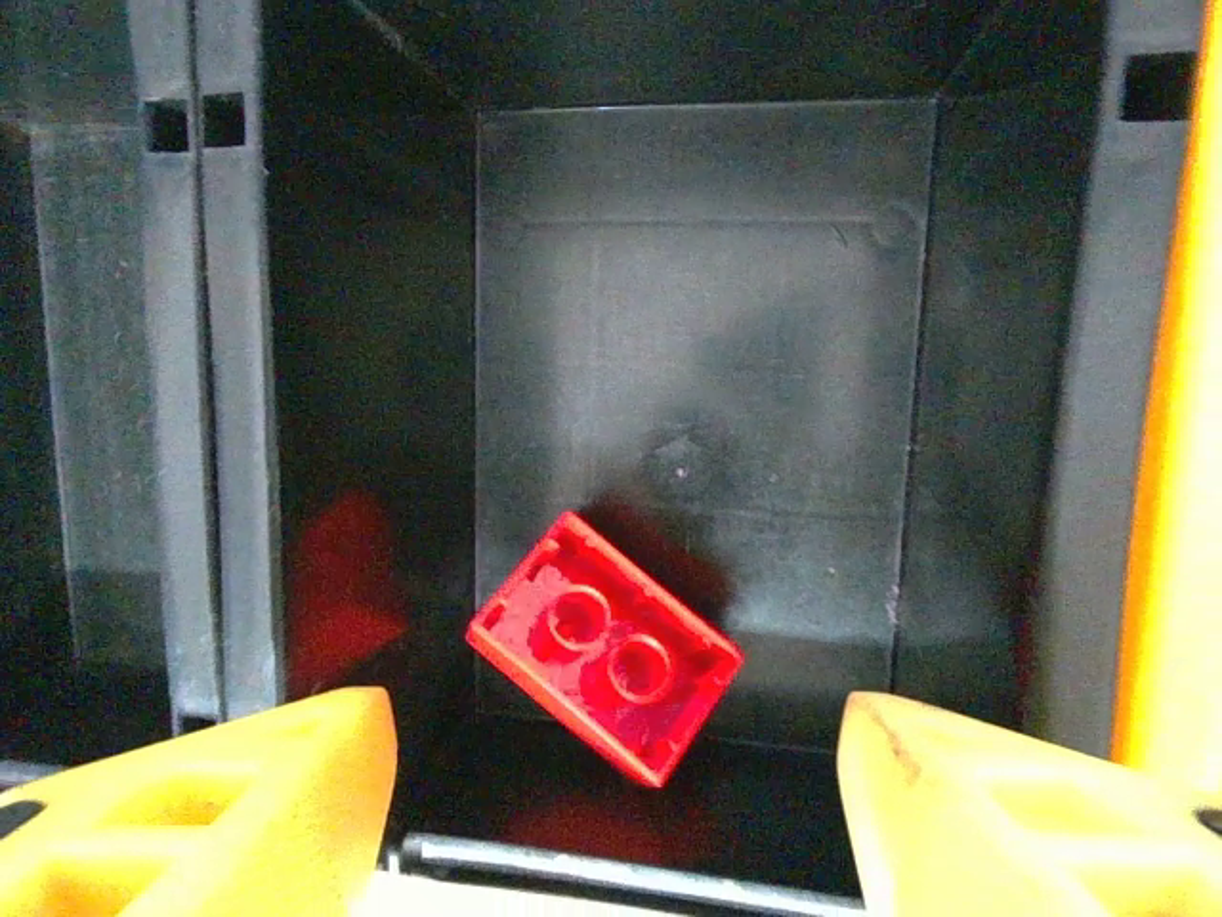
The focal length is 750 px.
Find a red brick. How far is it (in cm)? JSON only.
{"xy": [604, 648], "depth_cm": 15.8}
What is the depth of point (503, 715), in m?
0.184
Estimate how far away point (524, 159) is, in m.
0.167
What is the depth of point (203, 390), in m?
0.106
